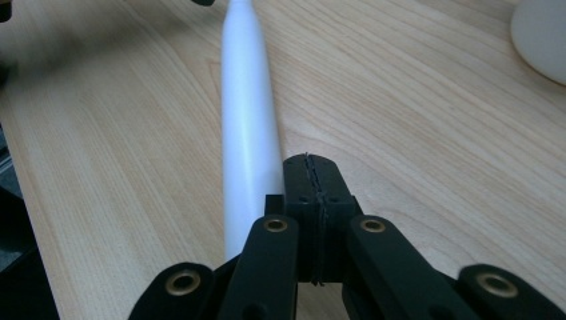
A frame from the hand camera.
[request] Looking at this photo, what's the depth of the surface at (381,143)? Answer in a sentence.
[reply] In camera coordinates, the surface at (381,143) has a depth of 12.9 centimetres.
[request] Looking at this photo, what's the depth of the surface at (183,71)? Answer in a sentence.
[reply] In camera coordinates, the surface at (183,71) has a depth of 17.5 centimetres.
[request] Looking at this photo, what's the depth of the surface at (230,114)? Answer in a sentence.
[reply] In camera coordinates, the surface at (230,114) has a depth of 13.3 centimetres.
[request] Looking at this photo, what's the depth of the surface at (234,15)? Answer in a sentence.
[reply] In camera coordinates, the surface at (234,15) has a depth of 16.0 centimetres.
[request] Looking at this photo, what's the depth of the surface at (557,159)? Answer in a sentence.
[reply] In camera coordinates, the surface at (557,159) has a depth of 11.2 centimetres.
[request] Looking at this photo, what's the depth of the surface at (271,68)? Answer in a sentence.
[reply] In camera coordinates, the surface at (271,68) has a depth of 16.2 centimetres.
